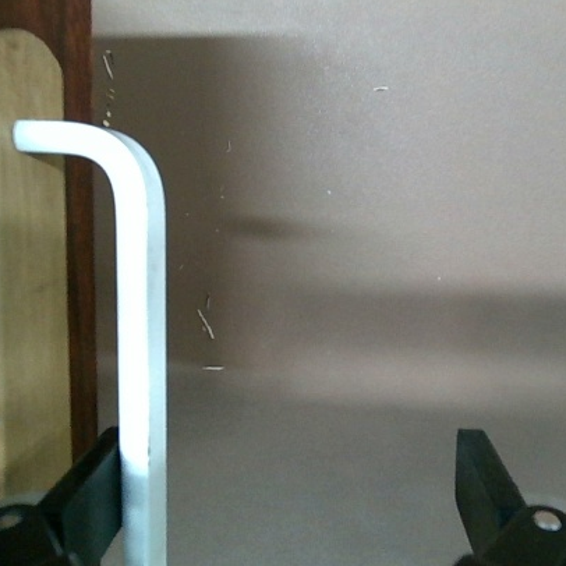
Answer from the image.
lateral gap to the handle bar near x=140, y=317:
3 centimetres to the left
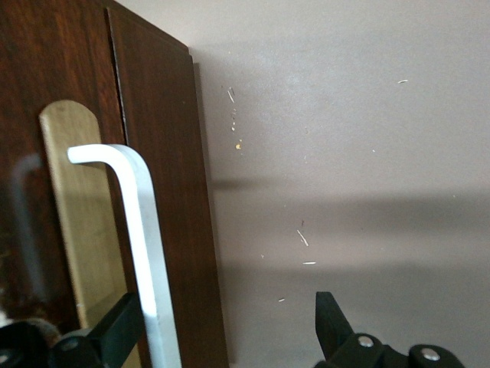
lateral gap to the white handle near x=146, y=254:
3 centimetres to the left
